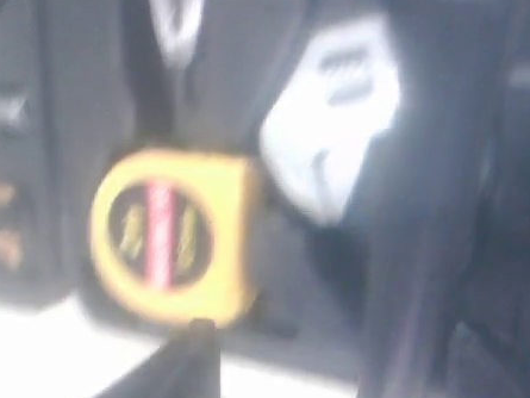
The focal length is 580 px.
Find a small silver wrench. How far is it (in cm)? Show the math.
Location: (335, 124)
Opposite edges: (295, 67), (399, 107)
Size in the image = sqrt((399 - 295)**2 + (107 - 67)**2) = 111 px
True size ~ 3.3 cm
Distance = focal length * true size / size in the image = 580 * 3.3 / 111 = 17.2 cm
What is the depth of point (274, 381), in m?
0.23
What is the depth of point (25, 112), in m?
0.21
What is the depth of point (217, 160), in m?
0.19
